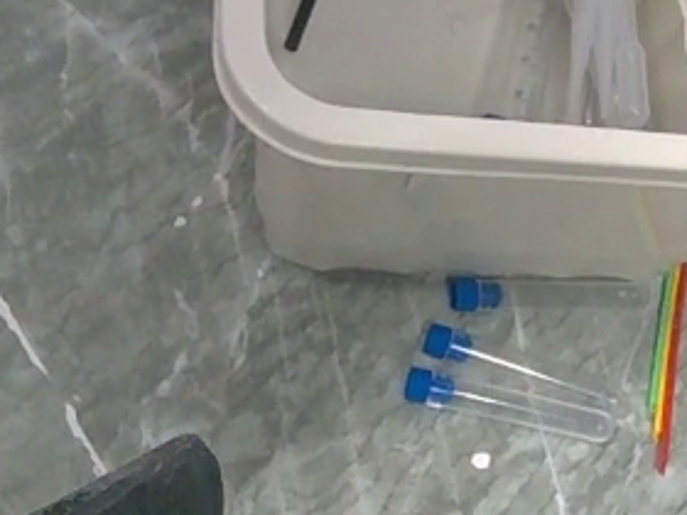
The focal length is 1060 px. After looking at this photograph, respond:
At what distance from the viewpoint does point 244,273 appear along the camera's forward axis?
0.42 m

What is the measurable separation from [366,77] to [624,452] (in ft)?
0.62

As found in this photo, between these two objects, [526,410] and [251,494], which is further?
[526,410]

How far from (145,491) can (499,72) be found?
0.37 m

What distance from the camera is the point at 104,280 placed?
40.7 centimetres

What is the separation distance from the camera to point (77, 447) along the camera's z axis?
382 millimetres

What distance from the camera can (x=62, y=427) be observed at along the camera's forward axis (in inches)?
15.11

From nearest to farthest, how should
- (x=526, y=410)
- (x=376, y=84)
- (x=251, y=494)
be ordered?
(x=251, y=494) < (x=526, y=410) < (x=376, y=84)

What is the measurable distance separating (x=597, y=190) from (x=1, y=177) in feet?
0.73

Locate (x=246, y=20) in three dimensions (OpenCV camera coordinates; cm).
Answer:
(-2.3, -6.1, 28.7)

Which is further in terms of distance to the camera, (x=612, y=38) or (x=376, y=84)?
(x=376, y=84)

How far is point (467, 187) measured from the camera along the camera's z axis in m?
0.33

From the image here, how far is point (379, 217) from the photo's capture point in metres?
0.36

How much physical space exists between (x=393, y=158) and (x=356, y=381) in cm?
14.2

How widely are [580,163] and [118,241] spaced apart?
0.19 meters

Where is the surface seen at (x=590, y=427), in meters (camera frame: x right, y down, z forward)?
(0.099, 0.068, 0.411)

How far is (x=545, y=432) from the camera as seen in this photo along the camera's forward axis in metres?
0.41

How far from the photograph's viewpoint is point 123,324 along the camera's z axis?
40.2 centimetres

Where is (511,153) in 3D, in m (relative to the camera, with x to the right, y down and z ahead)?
(0.046, -0.028, 0.285)

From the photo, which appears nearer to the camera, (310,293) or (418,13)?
(310,293)

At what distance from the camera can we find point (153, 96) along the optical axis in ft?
1.45

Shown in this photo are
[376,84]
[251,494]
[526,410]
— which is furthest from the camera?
[376,84]

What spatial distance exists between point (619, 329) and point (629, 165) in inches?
6.07
